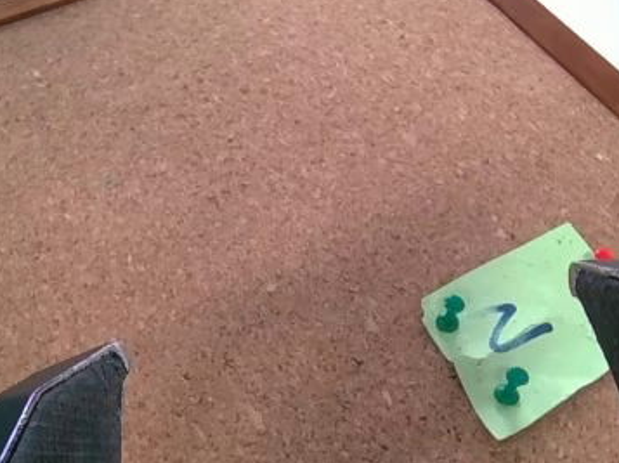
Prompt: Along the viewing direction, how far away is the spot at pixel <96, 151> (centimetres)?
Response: Its depth is about 26.1 cm.

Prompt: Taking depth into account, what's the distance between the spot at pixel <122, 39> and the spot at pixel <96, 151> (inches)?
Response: Just about 2.6 in.

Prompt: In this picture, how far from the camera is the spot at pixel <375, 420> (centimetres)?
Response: I'd estimate 20.5 cm.

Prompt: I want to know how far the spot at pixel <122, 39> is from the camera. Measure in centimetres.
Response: The depth is 30.1 cm.

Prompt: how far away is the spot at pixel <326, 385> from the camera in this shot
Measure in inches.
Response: The camera is 8.3 in from the spot at pixel <326, 385>.

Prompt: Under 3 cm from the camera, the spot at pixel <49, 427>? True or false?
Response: false

